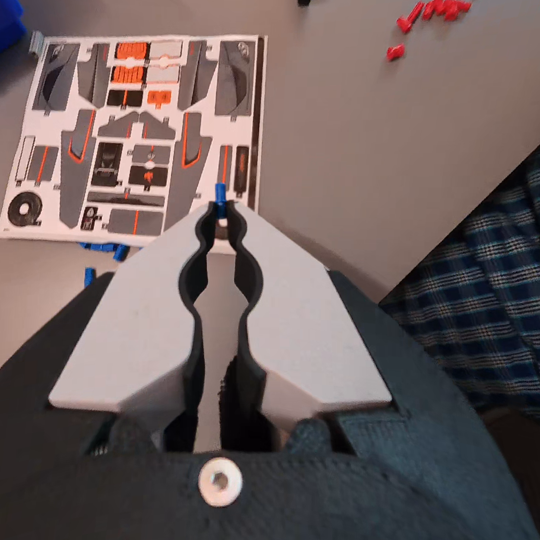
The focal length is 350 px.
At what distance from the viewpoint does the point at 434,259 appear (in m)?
0.290

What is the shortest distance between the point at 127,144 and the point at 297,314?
18.5 cm

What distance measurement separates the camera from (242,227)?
11.5 centimetres

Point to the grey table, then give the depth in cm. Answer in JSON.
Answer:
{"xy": [324, 118], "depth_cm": 21.8}

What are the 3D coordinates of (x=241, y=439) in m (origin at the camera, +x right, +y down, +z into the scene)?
(-0.017, 0.088, 0.192)

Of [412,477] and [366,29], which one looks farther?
[366,29]

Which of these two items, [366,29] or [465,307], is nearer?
[366,29]

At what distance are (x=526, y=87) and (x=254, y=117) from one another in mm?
164

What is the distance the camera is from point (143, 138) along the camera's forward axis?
210mm

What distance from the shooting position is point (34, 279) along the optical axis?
0.196m

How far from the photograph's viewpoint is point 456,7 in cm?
22.3

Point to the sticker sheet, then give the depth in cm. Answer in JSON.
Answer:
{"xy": [135, 136], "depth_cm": 21.0}

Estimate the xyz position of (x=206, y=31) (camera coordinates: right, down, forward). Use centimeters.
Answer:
(-4.5, -16.6, 22.2)

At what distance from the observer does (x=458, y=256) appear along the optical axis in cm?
28.1

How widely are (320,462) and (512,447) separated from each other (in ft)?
0.583

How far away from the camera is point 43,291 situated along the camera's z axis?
0.643 feet

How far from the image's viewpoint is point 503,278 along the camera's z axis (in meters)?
0.261

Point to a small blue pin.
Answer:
(219,195)

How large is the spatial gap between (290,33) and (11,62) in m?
0.199

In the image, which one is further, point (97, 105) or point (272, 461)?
point (97, 105)
